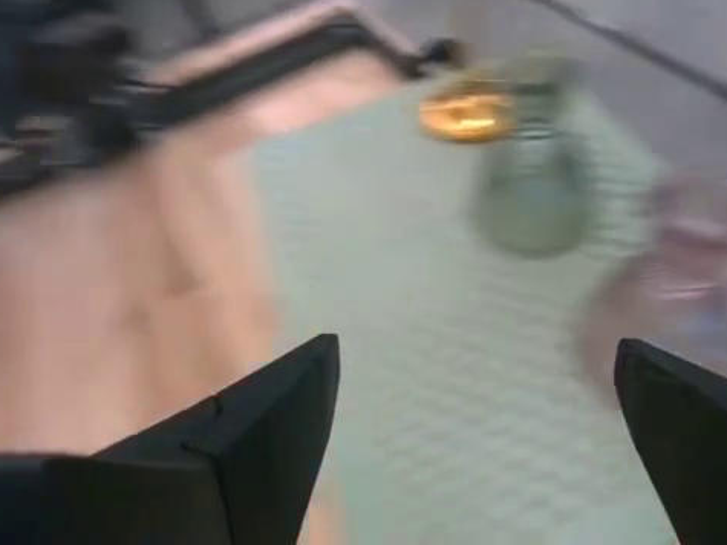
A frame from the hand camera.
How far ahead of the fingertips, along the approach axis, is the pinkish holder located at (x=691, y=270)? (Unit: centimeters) The fingertips would come level with the pinkish holder located at (x=691, y=270) after a forward move of 29 cm.
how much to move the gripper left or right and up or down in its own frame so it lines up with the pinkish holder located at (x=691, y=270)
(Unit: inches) The in-plane displacement from the gripper axis to the pinkish holder located at (x=691, y=270) amounts to 8 in to the right and 3 in down.
